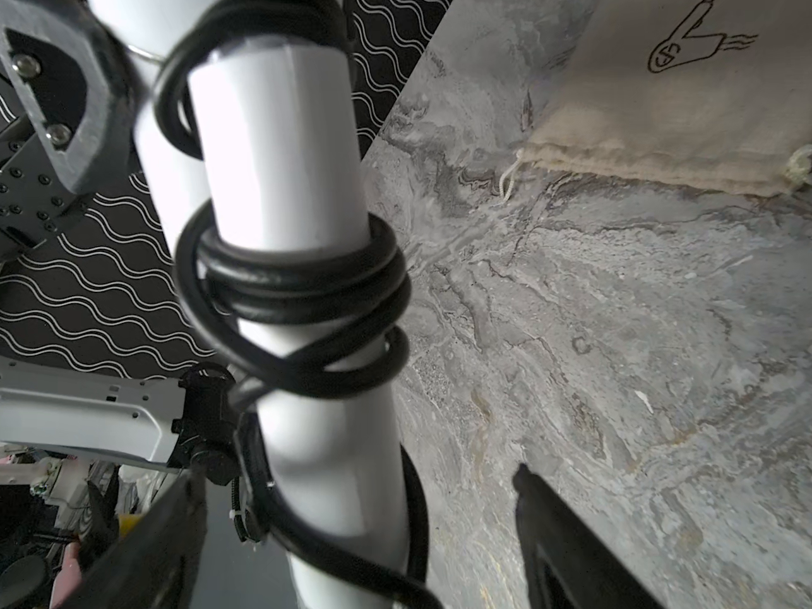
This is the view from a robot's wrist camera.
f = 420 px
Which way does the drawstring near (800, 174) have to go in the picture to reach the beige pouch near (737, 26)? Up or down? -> Up
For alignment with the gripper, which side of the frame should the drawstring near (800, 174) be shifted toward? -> Left
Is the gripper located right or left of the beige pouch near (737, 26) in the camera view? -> Left
